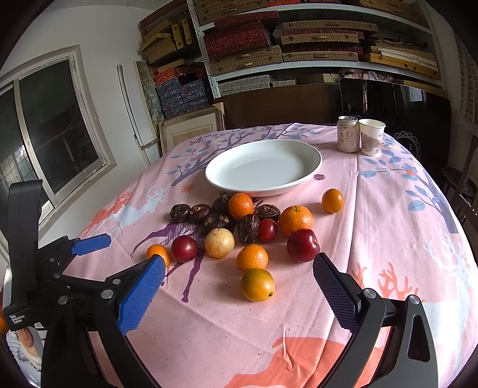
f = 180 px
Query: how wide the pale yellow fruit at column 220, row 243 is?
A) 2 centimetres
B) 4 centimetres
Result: B
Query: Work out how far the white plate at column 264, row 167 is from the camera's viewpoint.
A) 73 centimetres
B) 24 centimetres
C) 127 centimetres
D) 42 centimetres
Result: D
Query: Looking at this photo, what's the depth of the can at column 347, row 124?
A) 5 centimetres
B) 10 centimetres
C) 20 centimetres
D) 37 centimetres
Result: D
